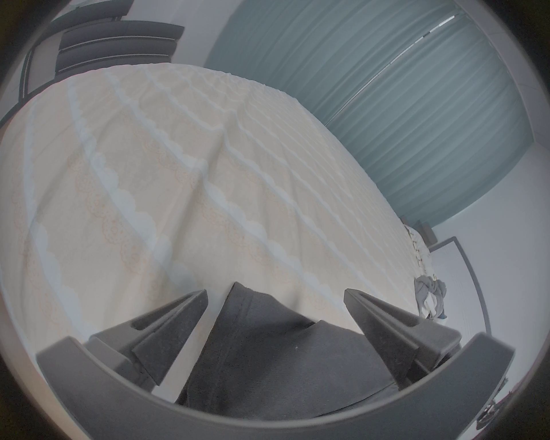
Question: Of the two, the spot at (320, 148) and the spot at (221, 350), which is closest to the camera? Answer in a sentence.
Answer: That's the spot at (221, 350).

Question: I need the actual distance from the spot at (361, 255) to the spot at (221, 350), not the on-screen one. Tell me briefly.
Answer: About 28.8 cm.

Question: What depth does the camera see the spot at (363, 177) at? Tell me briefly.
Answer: 78.0 cm, roughly.

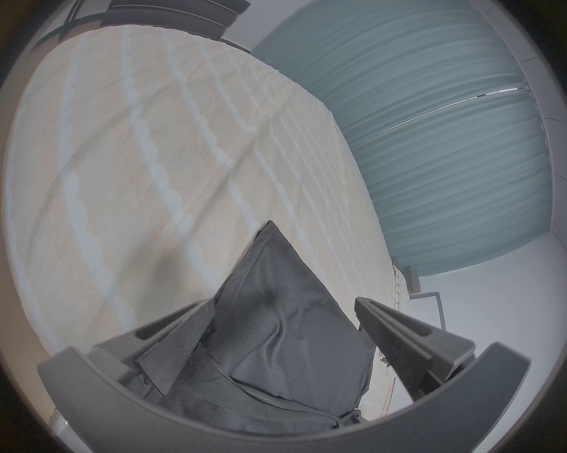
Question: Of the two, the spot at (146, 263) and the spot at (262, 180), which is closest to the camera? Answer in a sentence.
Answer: That's the spot at (146, 263).

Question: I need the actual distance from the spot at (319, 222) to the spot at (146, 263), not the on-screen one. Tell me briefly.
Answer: About 28.7 cm.

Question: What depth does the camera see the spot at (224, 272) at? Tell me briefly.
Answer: 14.1 cm, roughly.

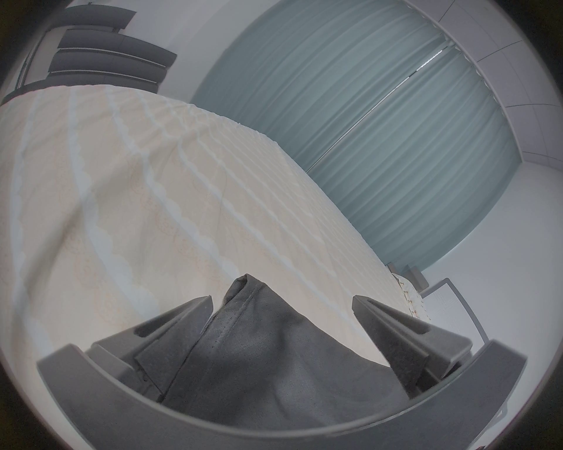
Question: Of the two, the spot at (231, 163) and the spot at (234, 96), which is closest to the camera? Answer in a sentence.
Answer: That's the spot at (231, 163).

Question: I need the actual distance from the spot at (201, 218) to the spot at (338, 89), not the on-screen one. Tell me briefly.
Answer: About 149.8 cm.

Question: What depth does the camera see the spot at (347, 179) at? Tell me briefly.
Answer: 121.1 cm, roughly.

